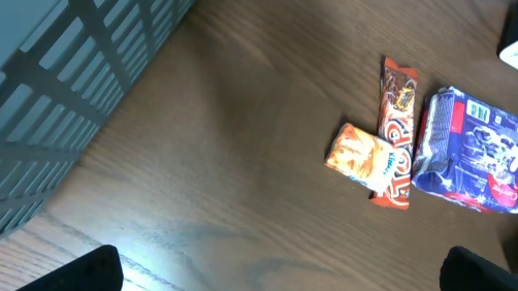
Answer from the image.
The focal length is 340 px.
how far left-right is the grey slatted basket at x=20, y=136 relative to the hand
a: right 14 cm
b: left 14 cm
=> b: left 14 cm
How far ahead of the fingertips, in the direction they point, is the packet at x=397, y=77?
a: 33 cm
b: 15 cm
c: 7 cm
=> a: 33 cm
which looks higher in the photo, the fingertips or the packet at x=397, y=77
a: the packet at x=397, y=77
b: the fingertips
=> a: the packet at x=397, y=77
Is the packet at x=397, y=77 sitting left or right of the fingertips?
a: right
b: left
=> a: right
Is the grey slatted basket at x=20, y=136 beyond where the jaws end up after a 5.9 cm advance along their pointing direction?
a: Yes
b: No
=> a: Yes
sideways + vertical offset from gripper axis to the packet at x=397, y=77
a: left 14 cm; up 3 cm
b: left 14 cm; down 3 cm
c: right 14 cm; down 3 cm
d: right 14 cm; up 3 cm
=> c: right 14 cm; down 3 cm
